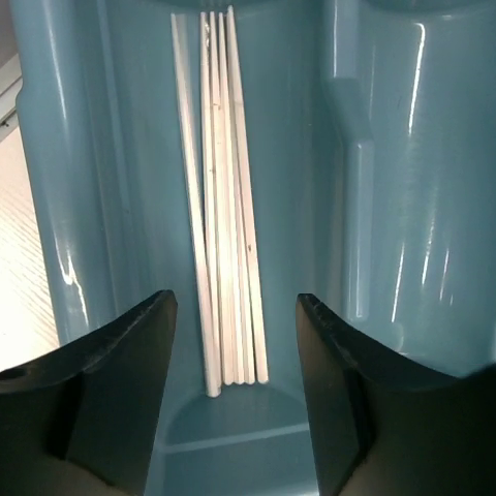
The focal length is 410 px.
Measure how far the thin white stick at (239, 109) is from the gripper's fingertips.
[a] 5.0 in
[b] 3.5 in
a
